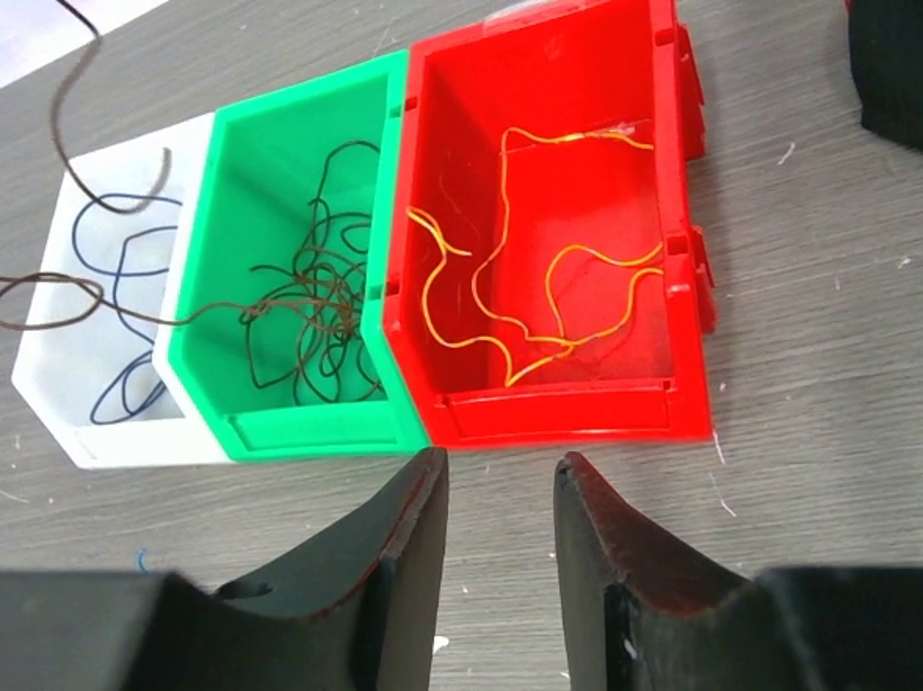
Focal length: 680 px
Input: Answer up or down. In the frame, which way is the red plastic bin seen at (561, 69) from the green bin seen at (322, 414)? Format: JSON
Output: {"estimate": "up"}
Input: Direction in the image for moving the white bin seen at (72, 359) to the red plastic bin seen at (561, 69)? Answer up or down. Format: JSON
Output: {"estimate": "up"}
Input: Which way along the left-right axis of the frame is the white bin seen at (72, 359) from the hand? Format: JSON
Output: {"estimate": "left"}
Input: Holding the camera still, in which sideways direction must the green bin seen at (322, 414) be moved to be centred in the image? Format: JSON
Output: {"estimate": "right"}
Input: To reach the green bin seen at (322, 414), which way would the red plastic bin seen at (561, 69) need to slide across the image, right or left? Format: JSON
Output: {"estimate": "left"}
Input: would the gripper's fingertips end up short of the green bin seen at (322, 414) after going 8 cm forward? Format: JSON
Output: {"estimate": true}
